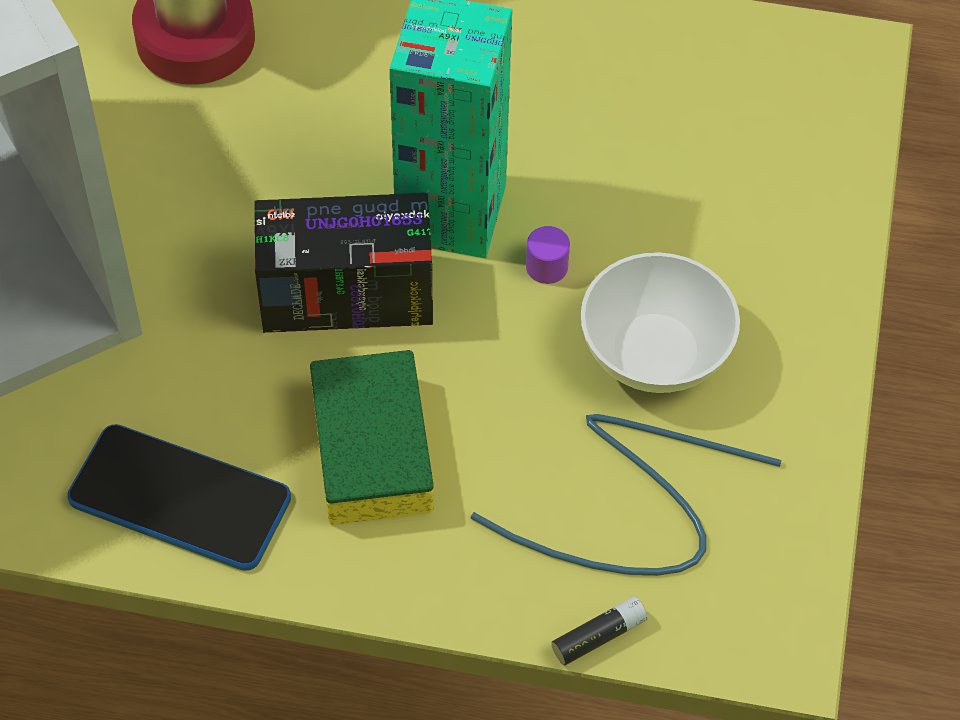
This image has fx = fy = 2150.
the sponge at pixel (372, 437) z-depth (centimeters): 147
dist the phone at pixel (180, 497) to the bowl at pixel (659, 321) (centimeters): 37
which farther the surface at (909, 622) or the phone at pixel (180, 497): surface at (909, 622)
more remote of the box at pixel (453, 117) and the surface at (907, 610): surface at (907, 610)
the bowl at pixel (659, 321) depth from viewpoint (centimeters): 157
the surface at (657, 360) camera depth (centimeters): 155
